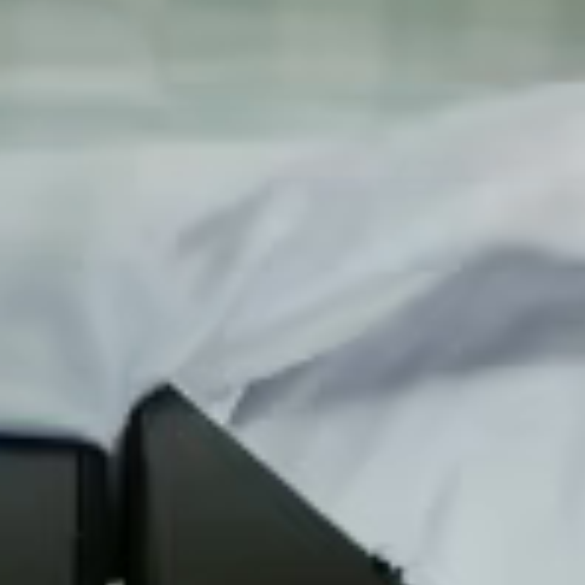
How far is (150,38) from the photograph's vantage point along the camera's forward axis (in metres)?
0.331

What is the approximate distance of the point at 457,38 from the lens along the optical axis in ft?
1.337

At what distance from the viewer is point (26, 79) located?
308 millimetres

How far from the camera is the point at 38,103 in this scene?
0.312 m
